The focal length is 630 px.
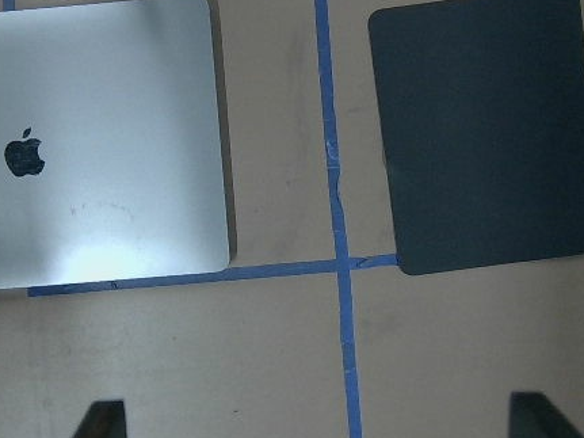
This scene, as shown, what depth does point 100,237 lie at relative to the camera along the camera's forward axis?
49.0 centimetres

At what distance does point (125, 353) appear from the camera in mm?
505

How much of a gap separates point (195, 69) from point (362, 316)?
233 millimetres

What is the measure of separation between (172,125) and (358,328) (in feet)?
0.710

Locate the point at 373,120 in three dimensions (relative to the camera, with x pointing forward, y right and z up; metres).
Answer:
(0.491, 0.063, 0.077)

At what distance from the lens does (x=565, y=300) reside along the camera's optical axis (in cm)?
50.9

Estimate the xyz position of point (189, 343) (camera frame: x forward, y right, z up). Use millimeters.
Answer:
(505, -82, -99)

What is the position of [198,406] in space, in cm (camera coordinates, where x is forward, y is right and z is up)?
(51.0, -7.5, -14.9)

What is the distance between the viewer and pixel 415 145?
492 millimetres

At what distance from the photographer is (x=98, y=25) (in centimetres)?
47.5

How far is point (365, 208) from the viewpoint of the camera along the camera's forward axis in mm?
498

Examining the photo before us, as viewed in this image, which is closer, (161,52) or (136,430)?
(161,52)

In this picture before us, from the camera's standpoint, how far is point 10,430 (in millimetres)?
509

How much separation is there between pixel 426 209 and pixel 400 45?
129mm

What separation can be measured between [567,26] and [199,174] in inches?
12.07

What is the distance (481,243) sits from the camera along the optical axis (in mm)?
501

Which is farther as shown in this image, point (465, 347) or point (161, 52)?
point (465, 347)

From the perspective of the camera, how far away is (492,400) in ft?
1.690

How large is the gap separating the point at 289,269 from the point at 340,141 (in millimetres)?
108

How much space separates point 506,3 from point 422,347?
0.277 m
